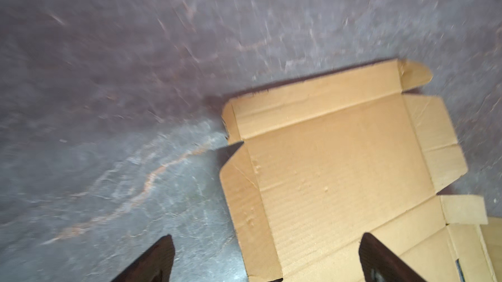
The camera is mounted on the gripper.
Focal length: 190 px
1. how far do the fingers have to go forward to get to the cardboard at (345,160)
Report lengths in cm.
16.3 centimetres
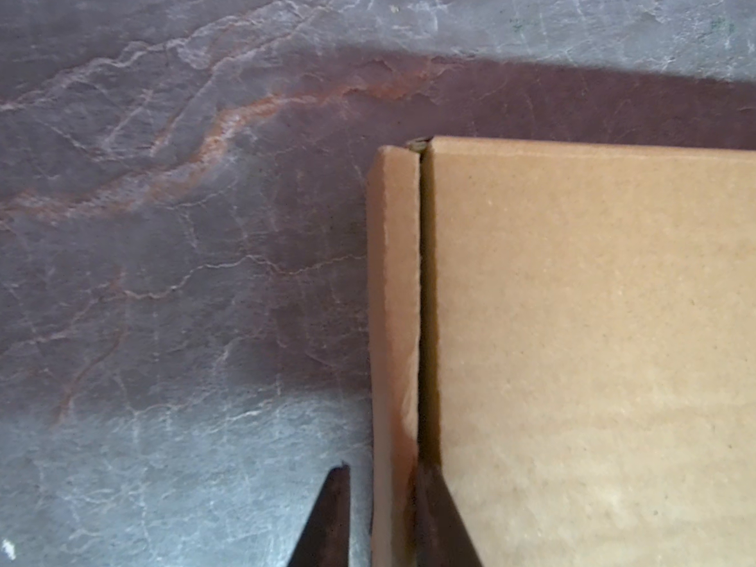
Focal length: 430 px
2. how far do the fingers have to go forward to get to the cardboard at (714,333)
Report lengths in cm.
3.0 centimetres
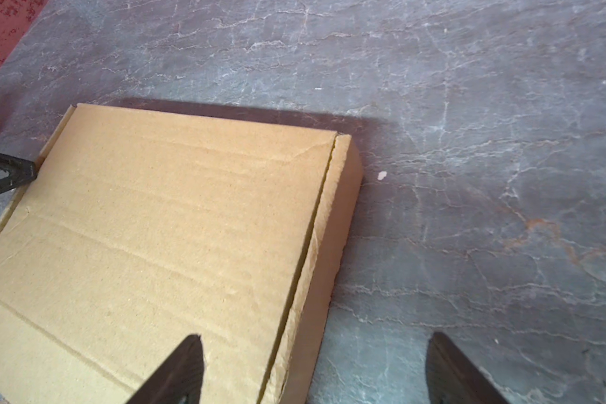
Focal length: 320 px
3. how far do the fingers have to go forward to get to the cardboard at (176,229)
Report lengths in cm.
11.0 centimetres
